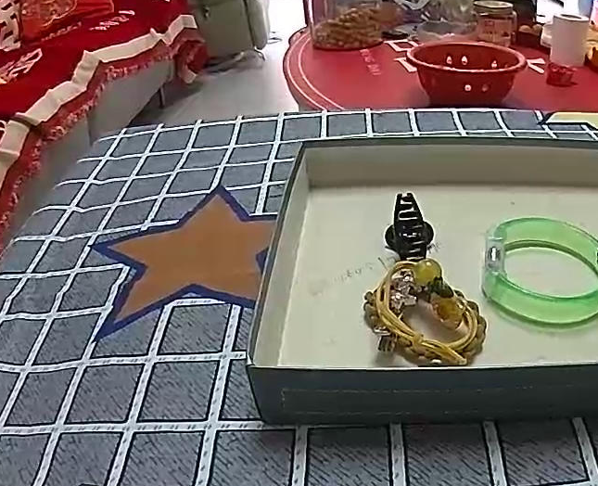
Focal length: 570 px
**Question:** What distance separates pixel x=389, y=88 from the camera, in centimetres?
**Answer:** Pixel x=389, y=88 lies at roughly 93.2 cm from the camera.

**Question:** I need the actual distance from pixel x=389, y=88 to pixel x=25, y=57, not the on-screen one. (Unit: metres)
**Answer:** Between pixel x=389, y=88 and pixel x=25, y=57, the distance is 1.201 m.

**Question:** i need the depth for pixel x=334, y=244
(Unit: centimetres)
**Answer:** Measured from the camera, pixel x=334, y=244 is 33.7 cm away.

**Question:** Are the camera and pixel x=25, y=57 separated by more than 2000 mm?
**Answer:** no

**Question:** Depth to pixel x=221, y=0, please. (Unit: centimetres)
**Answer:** From the viewpoint of this photo, pixel x=221, y=0 is 233.7 cm away.

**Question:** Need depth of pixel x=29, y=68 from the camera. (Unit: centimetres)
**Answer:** From where the picture was taken, pixel x=29, y=68 is about 143.6 cm away.

